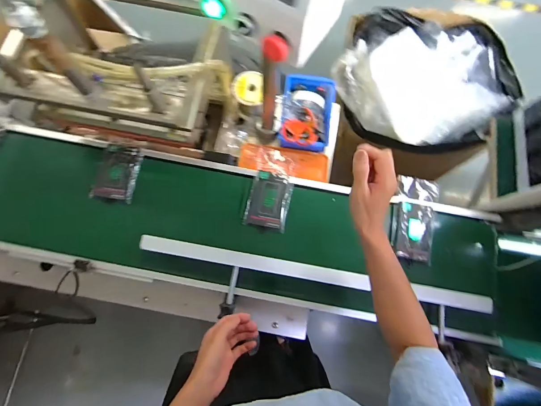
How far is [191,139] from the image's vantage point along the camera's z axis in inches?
27.92

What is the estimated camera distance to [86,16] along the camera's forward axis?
1.278 metres

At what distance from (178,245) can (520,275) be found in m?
0.849

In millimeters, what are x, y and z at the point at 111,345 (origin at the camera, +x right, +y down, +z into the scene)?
(-696, 624, 1363)

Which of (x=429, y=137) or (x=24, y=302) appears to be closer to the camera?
(x=429, y=137)

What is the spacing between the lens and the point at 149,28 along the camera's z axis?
5.408ft

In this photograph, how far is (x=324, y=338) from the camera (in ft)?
6.132

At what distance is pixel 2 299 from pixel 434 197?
147.8cm

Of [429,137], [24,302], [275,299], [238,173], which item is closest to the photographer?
[275,299]

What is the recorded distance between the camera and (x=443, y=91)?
3.628 feet

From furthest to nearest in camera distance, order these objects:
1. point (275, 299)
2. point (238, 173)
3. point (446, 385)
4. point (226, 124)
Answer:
point (226, 124) → point (238, 173) → point (275, 299) → point (446, 385)

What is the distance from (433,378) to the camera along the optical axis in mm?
386

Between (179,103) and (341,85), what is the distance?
0.647 m

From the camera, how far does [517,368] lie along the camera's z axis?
0.691 metres

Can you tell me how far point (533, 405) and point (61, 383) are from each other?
1542 millimetres

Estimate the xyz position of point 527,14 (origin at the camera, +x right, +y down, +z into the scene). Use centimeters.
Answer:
(142.3, -104.6, 172.4)

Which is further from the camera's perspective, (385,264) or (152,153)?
(152,153)

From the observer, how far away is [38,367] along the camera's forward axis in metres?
1.236

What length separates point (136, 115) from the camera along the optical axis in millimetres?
583

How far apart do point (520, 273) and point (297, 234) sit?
57.1 cm

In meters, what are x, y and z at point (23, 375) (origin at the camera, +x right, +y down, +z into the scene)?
(-0.957, 0.669, 1.208)

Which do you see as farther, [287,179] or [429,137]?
[429,137]

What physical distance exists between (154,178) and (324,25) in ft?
1.765
